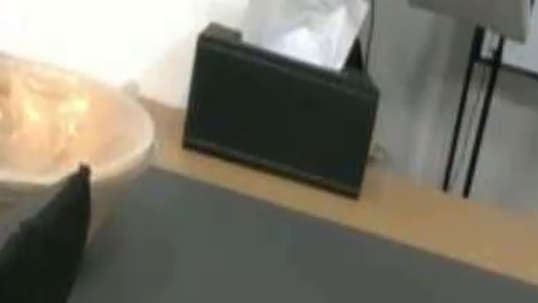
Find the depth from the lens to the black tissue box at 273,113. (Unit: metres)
It's roughly 0.71 metres from the lens.
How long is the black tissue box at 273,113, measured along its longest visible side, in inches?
8 inches, roughly.
